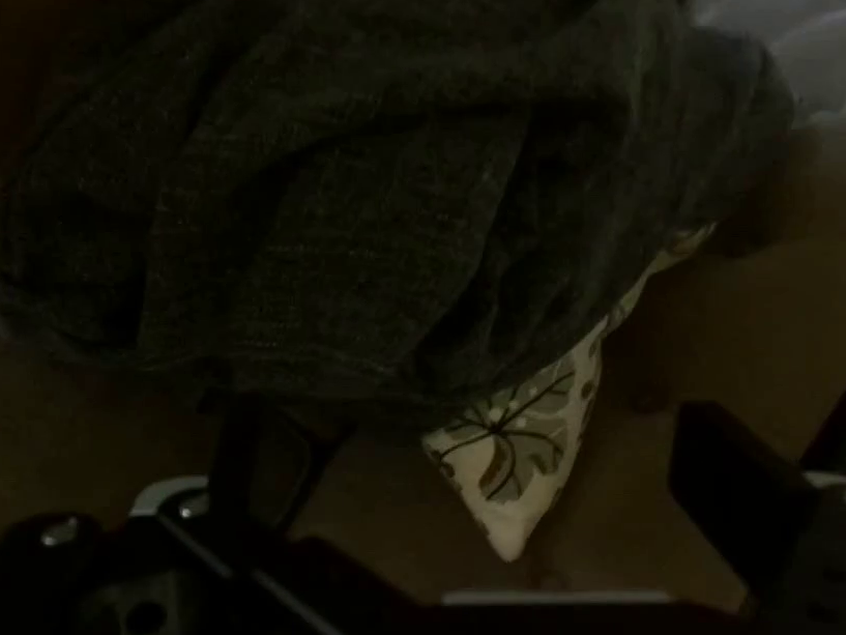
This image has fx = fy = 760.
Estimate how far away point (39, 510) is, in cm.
60.2
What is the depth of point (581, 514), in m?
0.54
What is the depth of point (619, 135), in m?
0.42
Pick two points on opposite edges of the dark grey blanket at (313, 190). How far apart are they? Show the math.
Real size ≈ 54.6 cm
Opposite edges: (10, 190), (746, 190)
Size in pixels = 746 − 10 = 736 px
